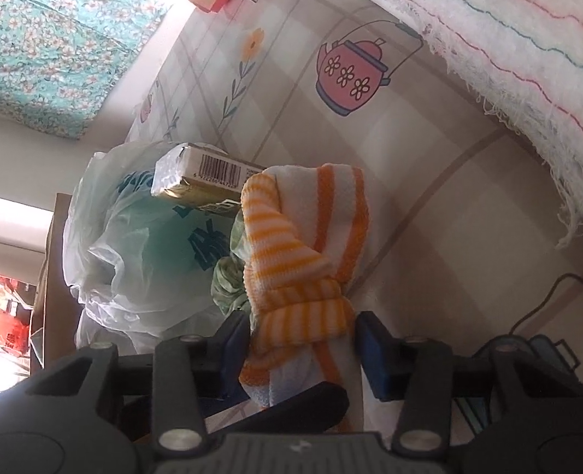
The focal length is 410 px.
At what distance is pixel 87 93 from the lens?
183.0cm

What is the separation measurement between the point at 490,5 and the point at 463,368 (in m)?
0.115

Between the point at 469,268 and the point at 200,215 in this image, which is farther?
the point at 200,215

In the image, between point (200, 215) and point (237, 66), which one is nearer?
point (200, 215)

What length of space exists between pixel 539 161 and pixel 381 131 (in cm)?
8.5

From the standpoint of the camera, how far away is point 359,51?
22.7 centimetres

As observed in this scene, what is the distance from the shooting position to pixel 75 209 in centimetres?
31.0

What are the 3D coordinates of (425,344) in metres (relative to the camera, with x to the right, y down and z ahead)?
(0.032, 0.026, 0.094)

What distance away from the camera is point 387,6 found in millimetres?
213

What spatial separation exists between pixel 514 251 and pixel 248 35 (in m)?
0.333

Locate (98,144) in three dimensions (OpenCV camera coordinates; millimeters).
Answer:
(-1086, -511, 2085)

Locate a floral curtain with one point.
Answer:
(38,1)

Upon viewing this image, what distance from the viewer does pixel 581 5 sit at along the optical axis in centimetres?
8.1

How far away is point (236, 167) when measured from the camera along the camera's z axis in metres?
0.233

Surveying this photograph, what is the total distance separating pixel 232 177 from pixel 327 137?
2.37 inches

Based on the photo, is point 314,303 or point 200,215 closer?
point 314,303

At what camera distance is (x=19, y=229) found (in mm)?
1641

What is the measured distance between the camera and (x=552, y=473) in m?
0.044
